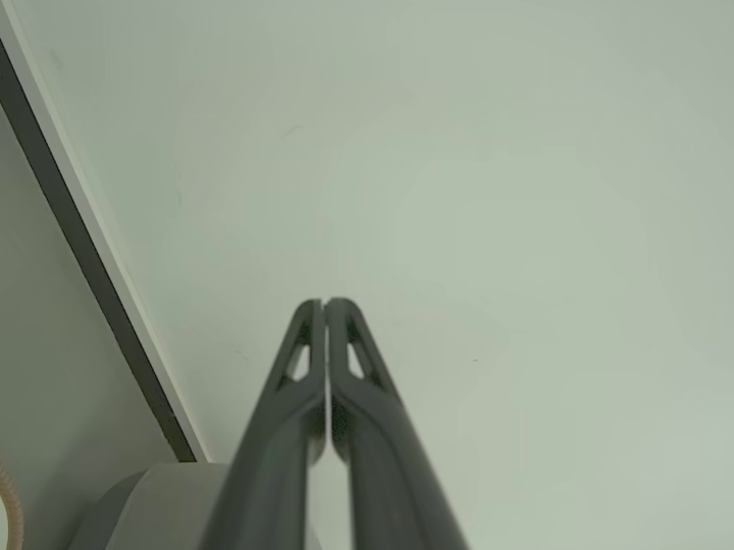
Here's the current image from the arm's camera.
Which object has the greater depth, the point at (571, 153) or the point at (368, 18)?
Probably the point at (571, 153).
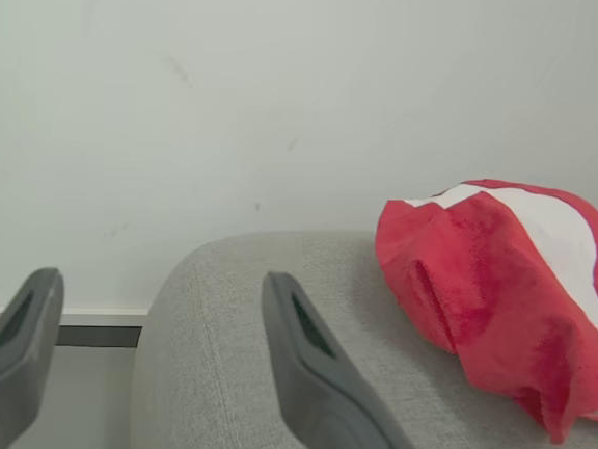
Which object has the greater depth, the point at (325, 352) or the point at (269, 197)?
Probably the point at (269, 197).
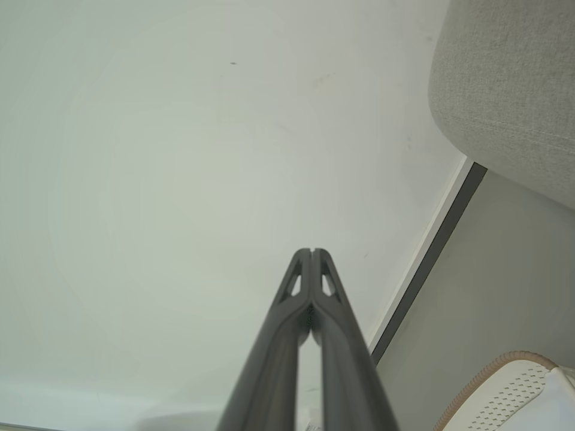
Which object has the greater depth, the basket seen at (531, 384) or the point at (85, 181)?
Probably the point at (85, 181).
